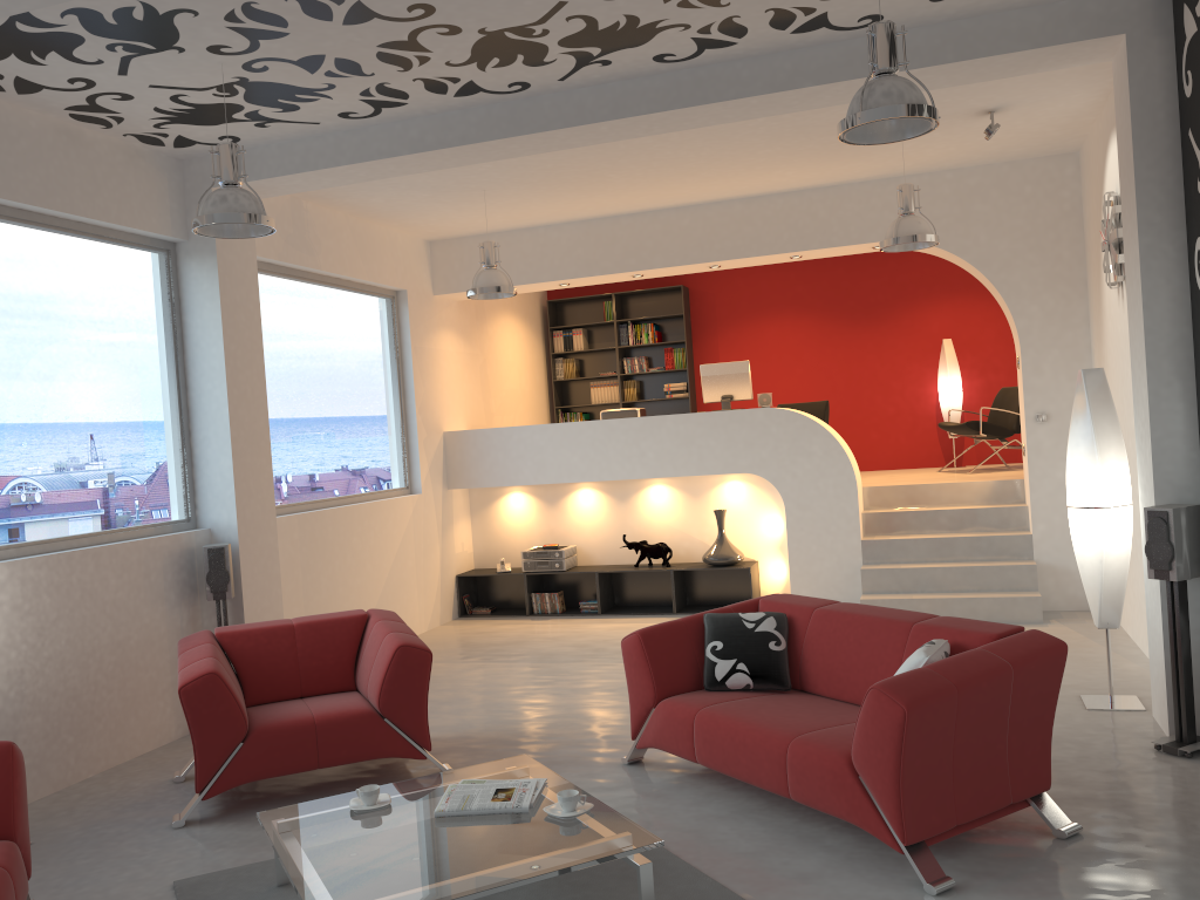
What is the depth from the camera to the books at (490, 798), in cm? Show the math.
Edges: (440, 798), (540, 793)
Real size parallel to the image plane ≈ 36.9 cm
Size in the image = √((540 - 440)² + (798 - 793)²) = 100 px
Focal length ≈ 1040 px
Depth = focal length · real size / size in the image = 1040 · 36.9 / 100 = 383.8 cm
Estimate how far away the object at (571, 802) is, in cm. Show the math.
Edges: (544, 807), (593, 807)
Real size parallel to the image plane ≈ 17.2 cm
Size in the image = 593 - 544 = 49 px
Depth = focal length · real size / size in the image = 1040 · 17.2 / 49 = 365.1 cm
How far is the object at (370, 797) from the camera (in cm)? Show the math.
Edges: (349, 804), (390, 796)
Real size parallel to the image plane ≈ 15.6 cm
Size in the image = √((390 - 349)² + (804 - 796)²) = 42 px
Depth = focal length · real size / size in the image = 1040 · 15.6 / 42 = 386.3 cm
